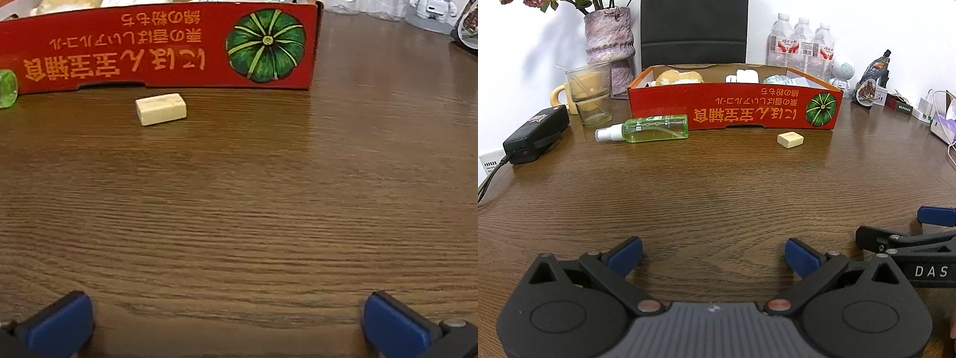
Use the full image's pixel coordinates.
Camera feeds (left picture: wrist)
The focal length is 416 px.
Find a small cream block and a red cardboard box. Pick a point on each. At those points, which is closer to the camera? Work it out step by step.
Small cream block: at (162, 109), depth ~ 26.6 cm
Red cardboard box: at (130, 55), depth ~ 29.8 cm
Comparison: 26.6 < 29.8
Closer to the camera: small cream block
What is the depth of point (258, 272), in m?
0.172
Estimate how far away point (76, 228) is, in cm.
19.2
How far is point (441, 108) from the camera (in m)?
0.308
